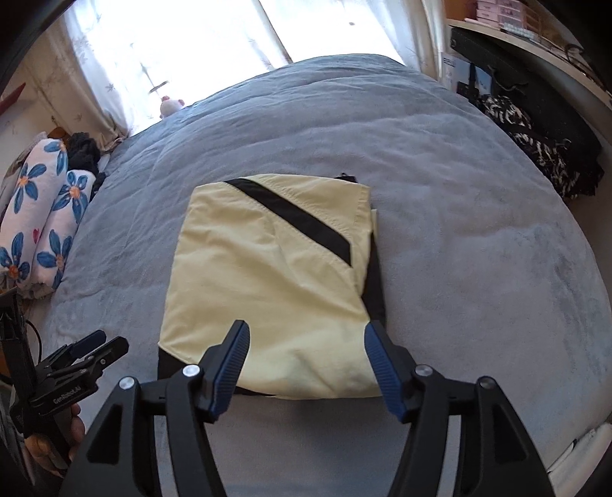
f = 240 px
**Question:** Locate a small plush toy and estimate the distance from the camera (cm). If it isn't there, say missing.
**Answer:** 170,107, 95.1cm

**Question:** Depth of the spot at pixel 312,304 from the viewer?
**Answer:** Roughly 24.0cm.

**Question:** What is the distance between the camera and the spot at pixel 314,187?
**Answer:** Close to 31.0cm.

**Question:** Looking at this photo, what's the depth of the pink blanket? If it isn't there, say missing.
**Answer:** missing

